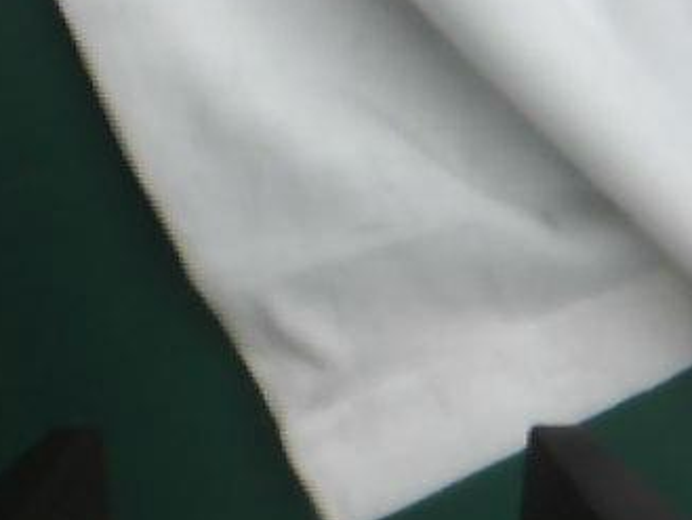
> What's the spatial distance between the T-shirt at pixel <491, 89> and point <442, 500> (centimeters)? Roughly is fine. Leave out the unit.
8
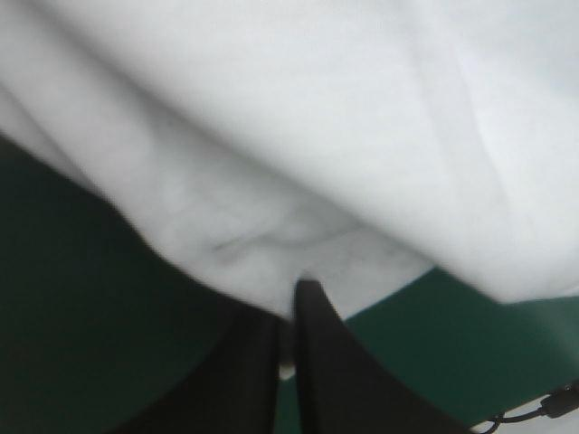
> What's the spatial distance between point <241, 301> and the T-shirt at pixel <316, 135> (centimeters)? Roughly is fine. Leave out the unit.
5
